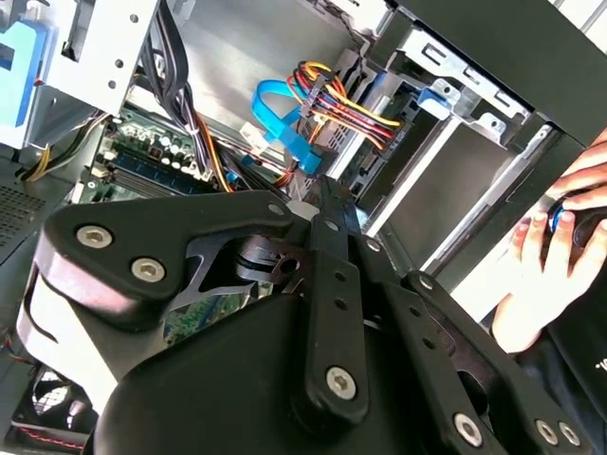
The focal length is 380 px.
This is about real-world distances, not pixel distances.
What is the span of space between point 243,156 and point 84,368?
0.819 feet

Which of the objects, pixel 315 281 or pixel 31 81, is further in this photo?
pixel 31 81

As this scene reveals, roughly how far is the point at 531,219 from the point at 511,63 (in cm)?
31.1

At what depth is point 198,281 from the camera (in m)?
0.102

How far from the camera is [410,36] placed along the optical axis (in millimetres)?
165

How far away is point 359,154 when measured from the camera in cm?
21.9

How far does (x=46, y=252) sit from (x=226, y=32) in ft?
0.947

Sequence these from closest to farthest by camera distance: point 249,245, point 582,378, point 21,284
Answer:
point 249,245, point 21,284, point 582,378

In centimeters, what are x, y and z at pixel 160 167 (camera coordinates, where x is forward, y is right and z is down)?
(33.1, -12.5, -5.1)

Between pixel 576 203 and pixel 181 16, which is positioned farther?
pixel 576 203

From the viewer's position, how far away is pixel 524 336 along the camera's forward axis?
0.554m

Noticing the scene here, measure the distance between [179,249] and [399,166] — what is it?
16.2 cm

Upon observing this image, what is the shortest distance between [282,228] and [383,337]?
0.043 meters

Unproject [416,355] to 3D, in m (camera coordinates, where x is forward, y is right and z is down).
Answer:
(0.080, 0.024, 0.028)

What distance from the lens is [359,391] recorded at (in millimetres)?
66

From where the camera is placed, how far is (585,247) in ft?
1.315

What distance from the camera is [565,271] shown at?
0.405 meters

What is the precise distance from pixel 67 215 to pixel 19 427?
1.052 feet

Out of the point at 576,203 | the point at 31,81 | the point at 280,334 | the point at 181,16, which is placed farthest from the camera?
the point at 576,203

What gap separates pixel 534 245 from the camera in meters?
0.421

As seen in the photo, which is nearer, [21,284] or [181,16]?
[181,16]

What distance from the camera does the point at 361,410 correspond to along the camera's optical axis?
0.063 metres

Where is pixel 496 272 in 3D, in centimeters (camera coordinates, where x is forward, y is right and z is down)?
(47.7, 24.8, 6.1)
